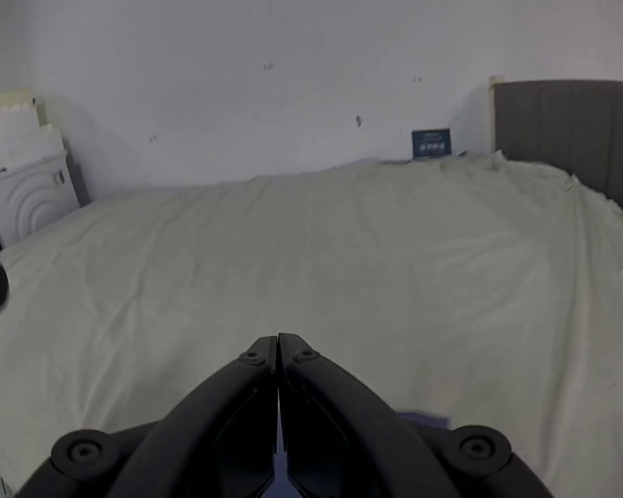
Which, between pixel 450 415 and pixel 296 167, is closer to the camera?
pixel 450 415

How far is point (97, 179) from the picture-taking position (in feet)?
4.352

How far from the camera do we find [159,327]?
1.094ft

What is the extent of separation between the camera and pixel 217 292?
397 mm

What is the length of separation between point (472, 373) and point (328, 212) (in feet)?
1.492

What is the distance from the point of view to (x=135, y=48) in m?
0.935

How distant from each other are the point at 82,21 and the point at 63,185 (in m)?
1.013

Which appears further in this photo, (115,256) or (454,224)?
(115,256)

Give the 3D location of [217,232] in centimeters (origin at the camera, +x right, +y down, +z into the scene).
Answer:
(-21.0, -3.5, 59.2)

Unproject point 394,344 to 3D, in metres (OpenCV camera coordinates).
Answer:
(0.091, 0.105, 0.286)

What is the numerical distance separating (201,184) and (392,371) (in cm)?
121.2

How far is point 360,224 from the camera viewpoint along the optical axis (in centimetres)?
54.1

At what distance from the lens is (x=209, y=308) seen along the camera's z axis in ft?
1.203

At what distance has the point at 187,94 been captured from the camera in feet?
3.447

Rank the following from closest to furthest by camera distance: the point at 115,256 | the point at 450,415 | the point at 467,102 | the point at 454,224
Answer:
1. the point at 450,415
2. the point at 454,224
3. the point at 115,256
4. the point at 467,102

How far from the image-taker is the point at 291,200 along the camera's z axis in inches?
28.70

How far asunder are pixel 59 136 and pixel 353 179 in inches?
60.73

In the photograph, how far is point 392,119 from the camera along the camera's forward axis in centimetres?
102.5

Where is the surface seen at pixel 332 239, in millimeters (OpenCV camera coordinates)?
(39, -17, 503)

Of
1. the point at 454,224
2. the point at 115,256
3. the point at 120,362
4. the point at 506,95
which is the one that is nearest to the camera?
the point at 120,362

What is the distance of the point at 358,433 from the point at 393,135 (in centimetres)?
117.0

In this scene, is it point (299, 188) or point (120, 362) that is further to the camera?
point (299, 188)
